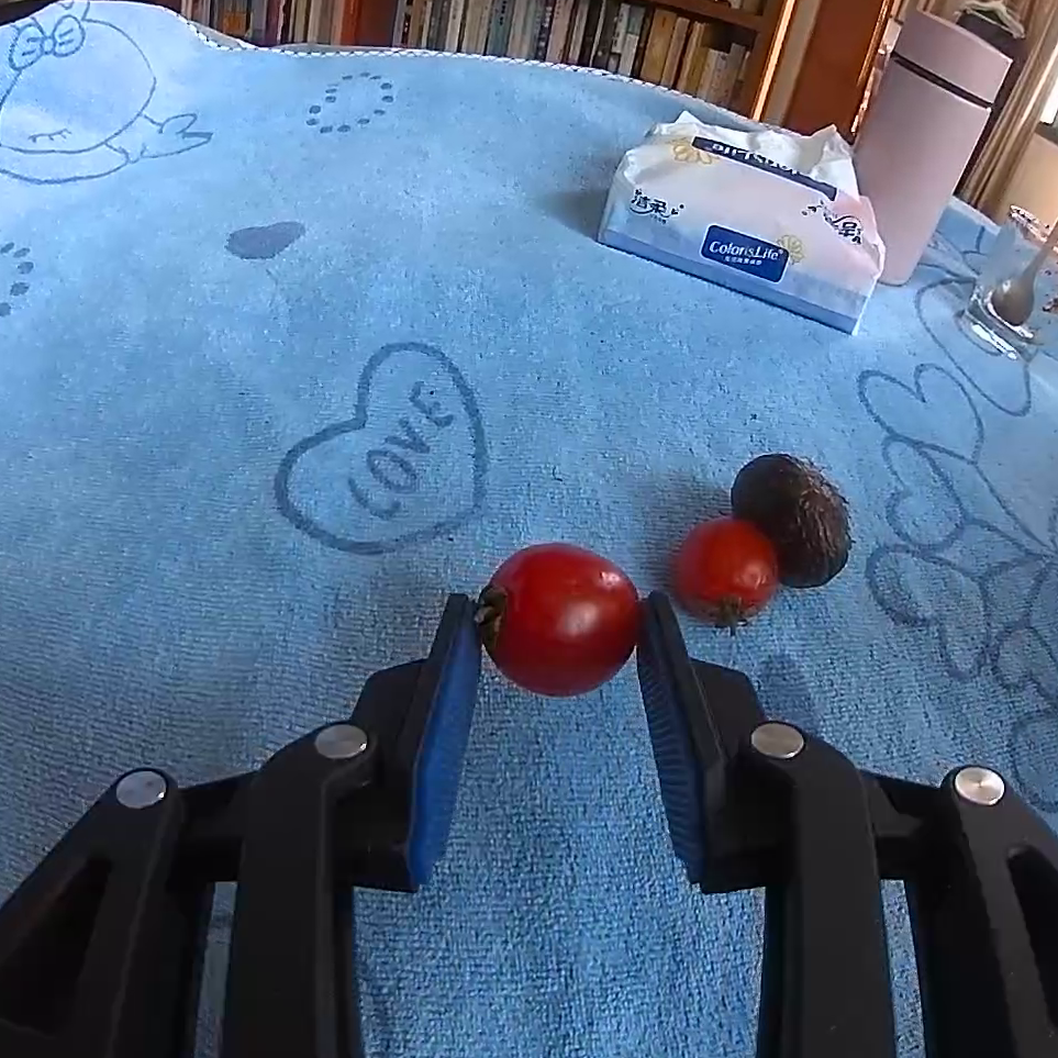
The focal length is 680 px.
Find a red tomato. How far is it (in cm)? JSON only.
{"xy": [561, 620], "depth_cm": 11.1}
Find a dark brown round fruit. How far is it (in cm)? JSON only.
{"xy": [792, 521], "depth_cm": 16.1}
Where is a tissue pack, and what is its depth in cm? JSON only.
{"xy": [739, 222], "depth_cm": 27.2}
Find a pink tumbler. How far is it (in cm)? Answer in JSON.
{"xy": [932, 145], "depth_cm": 29.7}
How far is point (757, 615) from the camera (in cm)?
17.1
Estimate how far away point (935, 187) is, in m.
0.32
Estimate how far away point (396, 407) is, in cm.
19.7
